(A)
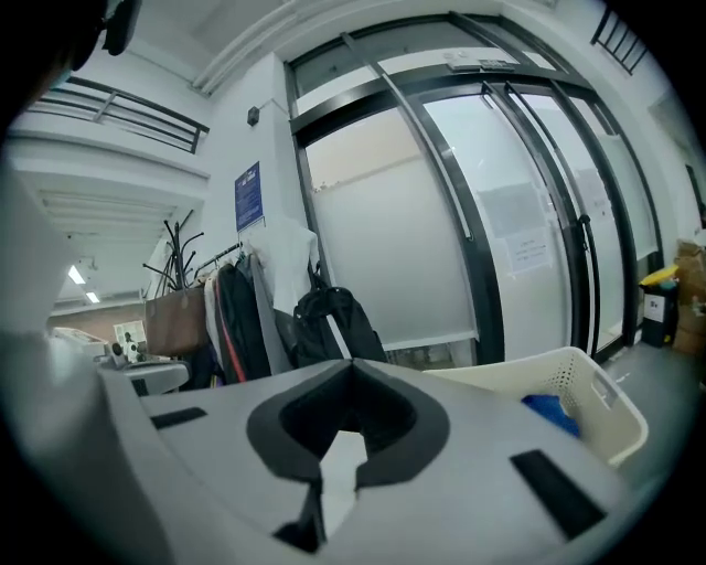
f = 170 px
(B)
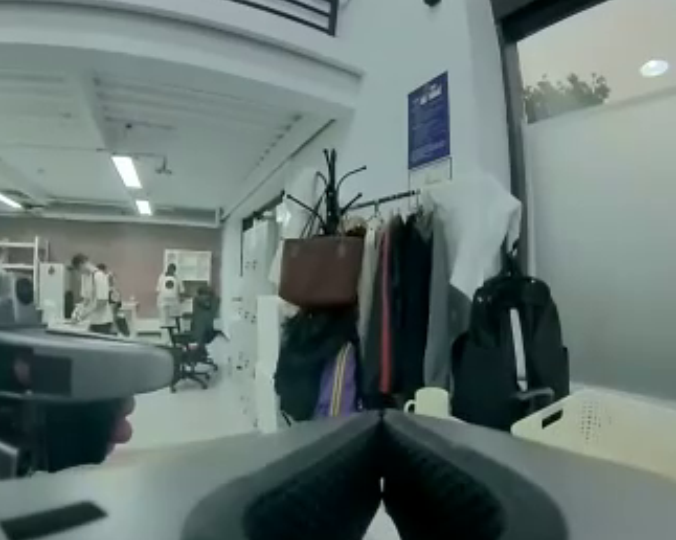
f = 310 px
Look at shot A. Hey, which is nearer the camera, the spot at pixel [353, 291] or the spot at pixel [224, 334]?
The spot at pixel [224, 334], by the look of it.

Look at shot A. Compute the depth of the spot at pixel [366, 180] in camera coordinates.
Approximately 42 inches.

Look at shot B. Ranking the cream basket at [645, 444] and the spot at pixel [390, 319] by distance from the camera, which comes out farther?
It would be the spot at pixel [390, 319].

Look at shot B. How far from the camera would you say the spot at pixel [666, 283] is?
The camera is 31 inches from the spot at pixel [666, 283].

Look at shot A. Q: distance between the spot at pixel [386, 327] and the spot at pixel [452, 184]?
About 38 inches.

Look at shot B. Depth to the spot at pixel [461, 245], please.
I'd say 41 inches.

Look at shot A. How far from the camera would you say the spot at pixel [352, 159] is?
Somewhere near 43 inches.

